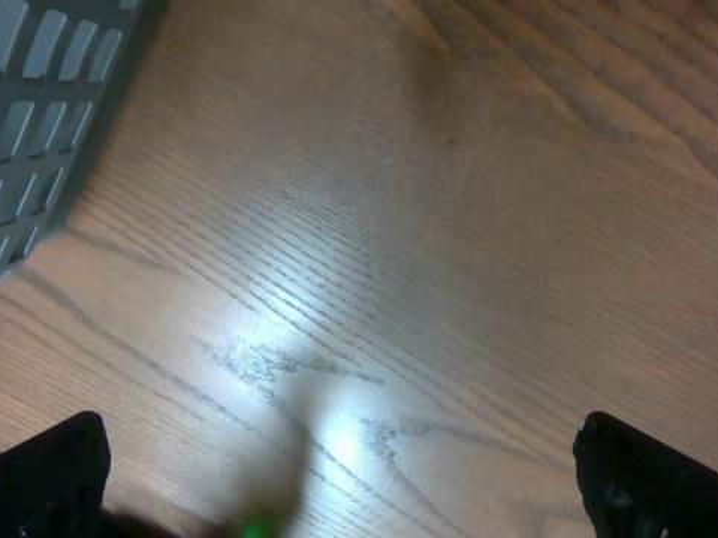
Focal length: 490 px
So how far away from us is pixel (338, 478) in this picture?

roughly 327 millimeters

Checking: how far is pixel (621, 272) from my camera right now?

roughly 274 millimeters

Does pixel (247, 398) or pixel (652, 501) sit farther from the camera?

pixel (247, 398)

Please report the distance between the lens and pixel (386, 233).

roughly 281 millimeters

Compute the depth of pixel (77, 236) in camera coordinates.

roughly 300 millimeters

